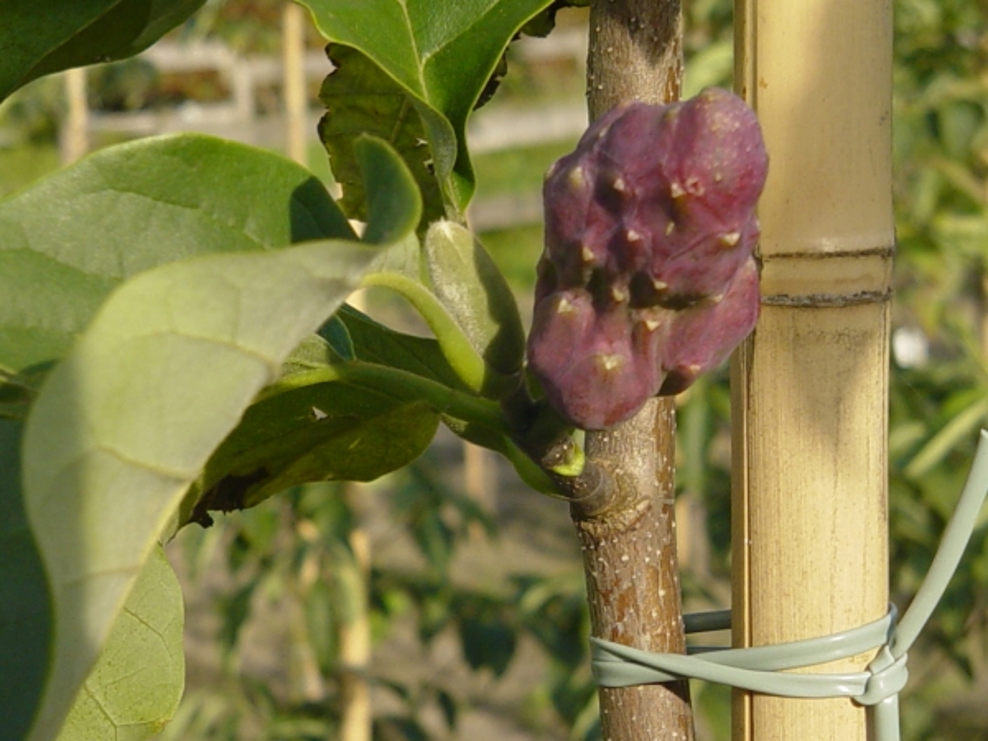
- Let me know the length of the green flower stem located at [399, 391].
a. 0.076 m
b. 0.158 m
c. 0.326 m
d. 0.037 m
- d
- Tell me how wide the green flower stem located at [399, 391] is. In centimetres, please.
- 0.4 cm
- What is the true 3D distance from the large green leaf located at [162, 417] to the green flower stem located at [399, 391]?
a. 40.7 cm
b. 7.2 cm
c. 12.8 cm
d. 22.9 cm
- b
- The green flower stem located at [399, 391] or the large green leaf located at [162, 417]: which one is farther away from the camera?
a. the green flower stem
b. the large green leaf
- a
